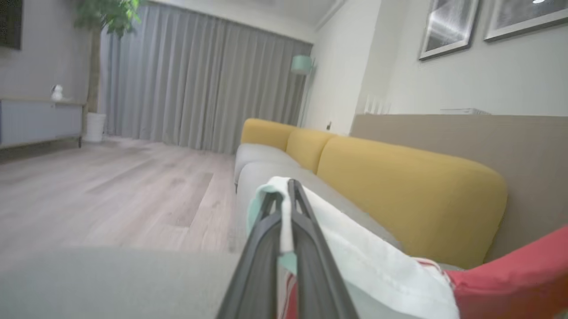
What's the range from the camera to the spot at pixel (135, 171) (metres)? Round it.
Approximately 2.0 m.
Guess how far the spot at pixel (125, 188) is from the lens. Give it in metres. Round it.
Approximately 1.6 m.
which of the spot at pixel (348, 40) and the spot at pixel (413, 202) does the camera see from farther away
The spot at pixel (348, 40).
